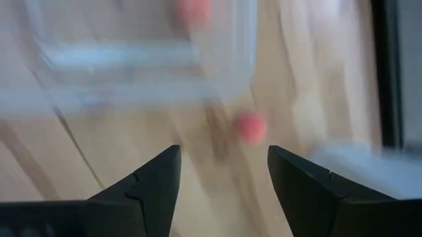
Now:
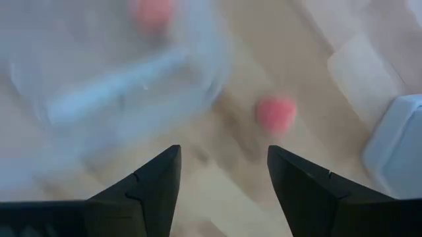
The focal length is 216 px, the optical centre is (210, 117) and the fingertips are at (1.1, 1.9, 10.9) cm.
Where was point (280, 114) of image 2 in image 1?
[254, 128]
